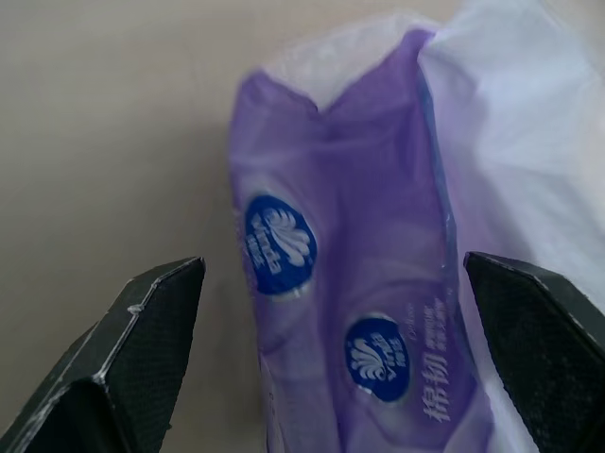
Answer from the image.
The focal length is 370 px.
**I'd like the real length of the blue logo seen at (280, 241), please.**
2.5 centimetres

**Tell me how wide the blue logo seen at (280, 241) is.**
1.6 centimetres

